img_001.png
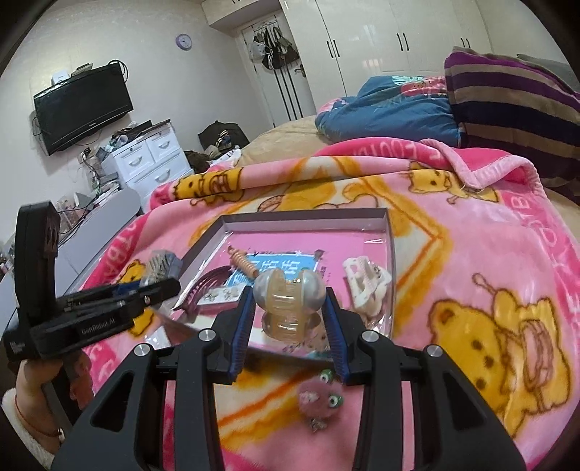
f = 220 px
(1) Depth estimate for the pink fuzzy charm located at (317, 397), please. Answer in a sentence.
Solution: Relative to the camera, the pink fuzzy charm located at (317, 397) sits at a depth of 143 mm.
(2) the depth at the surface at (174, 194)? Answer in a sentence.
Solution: Measured from the camera, the surface at (174, 194) is 549 mm away.
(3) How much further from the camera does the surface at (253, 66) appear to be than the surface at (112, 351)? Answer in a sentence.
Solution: From the viewpoint, the surface at (253, 66) is farther than the surface at (112, 351) by approximately 2312 mm.
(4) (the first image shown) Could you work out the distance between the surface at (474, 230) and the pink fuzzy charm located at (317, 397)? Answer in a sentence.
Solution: Taking depth into account, the surface at (474, 230) and the pink fuzzy charm located at (317, 397) are 312 mm apart.
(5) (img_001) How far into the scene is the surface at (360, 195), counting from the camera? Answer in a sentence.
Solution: By my estimate, the surface at (360, 195) is 416 mm from the camera.
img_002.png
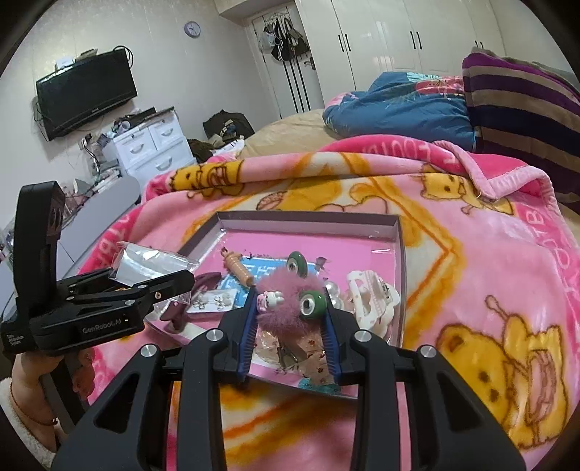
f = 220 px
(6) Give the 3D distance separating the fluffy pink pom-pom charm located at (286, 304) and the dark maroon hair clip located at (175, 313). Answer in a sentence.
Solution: Measured in 3D, the distance from the fluffy pink pom-pom charm located at (286, 304) to the dark maroon hair clip located at (175, 313) is 197 mm.
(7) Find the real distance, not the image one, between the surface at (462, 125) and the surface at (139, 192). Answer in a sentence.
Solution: The straight-line distance between the surface at (462, 125) and the surface at (139, 192) is 1513 mm.
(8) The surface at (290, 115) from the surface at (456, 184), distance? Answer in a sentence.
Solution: The actual distance between the surface at (290, 115) and the surface at (456, 184) is close to 3245 mm.
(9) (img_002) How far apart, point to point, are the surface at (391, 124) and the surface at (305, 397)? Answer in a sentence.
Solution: The Euclidean distance from the surface at (391, 124) to the surface at (305, 397) measures 588 mm.
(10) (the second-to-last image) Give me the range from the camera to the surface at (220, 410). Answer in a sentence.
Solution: The camera sees the surface at (220, 410) at a depth of 170 mm.
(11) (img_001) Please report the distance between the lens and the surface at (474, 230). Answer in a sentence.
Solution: From where the picture was taken, the surface at (474, 230) is about 250 mm away.
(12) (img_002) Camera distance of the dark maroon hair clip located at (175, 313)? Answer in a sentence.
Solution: In camera coordinates, the dark maroon hair clip located at (175, 313) has a depth of 236 mm.
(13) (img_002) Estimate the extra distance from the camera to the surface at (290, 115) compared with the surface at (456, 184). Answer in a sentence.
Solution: The camera's distance to the surface at (290, 115) is greater than its distance to the surface at (456, 184) by 2692 mm.
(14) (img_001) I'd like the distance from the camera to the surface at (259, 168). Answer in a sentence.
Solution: The surface at (259, 168) has a depth from the camera of 502 mm.
